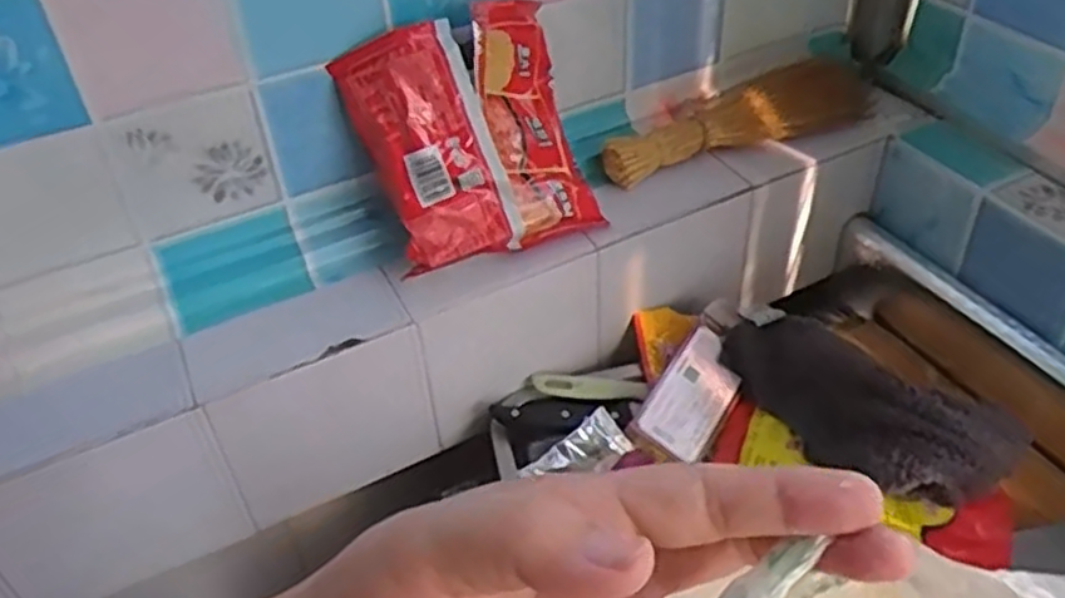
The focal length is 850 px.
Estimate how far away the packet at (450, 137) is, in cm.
61.4
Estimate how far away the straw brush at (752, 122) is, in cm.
74.0
